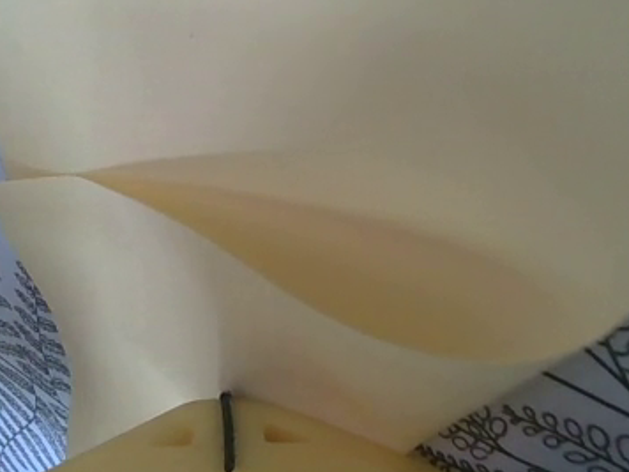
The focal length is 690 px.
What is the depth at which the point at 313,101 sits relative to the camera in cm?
6.6

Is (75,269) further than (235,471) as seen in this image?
Yes

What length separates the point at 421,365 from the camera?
0.07 meters

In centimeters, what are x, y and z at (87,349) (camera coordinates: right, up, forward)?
(-3.7, -1.8, 11.0)

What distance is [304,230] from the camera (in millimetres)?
73

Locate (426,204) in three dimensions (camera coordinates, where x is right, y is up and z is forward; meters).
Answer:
(0.010, 0.003, 0.064)

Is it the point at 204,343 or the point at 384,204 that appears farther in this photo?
the point at 204,343

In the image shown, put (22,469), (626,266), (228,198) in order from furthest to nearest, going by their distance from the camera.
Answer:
(22,469), (228,198), (626,266)

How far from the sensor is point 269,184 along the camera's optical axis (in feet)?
0.24

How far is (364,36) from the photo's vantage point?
6.0 cm

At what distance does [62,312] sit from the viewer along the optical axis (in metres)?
0.11

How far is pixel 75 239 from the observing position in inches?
3.82

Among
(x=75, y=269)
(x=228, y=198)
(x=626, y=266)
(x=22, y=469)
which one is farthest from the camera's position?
(x=22, y=469)

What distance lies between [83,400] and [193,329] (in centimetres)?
4.1

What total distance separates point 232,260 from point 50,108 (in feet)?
0.11

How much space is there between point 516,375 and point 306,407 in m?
0.03

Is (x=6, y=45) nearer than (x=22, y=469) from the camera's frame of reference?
Yes

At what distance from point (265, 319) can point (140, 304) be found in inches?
0.90

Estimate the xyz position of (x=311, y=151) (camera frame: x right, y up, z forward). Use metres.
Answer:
(0.000, 0.008, 0.068)

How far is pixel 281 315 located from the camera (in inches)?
3.13

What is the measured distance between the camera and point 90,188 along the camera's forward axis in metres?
0.09

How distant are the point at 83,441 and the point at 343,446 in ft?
0.22
